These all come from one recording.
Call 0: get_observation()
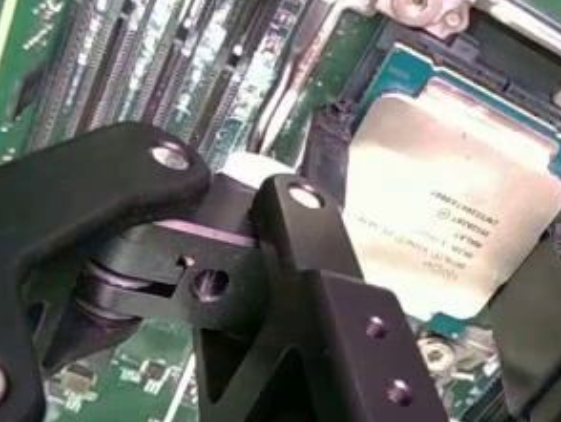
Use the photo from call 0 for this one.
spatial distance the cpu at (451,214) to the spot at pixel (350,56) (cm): 3.6
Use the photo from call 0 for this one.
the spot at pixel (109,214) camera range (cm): 9.4
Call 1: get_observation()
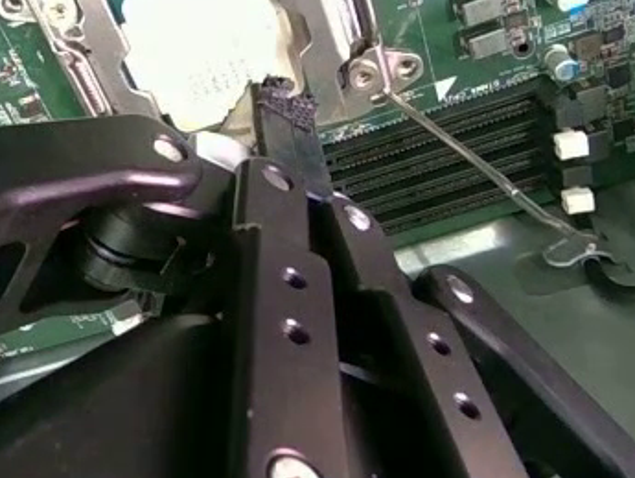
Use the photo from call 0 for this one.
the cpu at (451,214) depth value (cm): 14.4
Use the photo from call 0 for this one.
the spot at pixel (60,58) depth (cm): 15.0
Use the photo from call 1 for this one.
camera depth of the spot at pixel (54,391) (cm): 7.1
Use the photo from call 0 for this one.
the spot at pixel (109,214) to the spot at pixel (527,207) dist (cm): 8.2
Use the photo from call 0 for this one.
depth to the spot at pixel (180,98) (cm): 15.1
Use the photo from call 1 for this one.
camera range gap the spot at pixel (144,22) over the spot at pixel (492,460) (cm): 9.6
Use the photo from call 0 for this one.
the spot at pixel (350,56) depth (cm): 14.3
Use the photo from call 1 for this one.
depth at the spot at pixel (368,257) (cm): 11.5
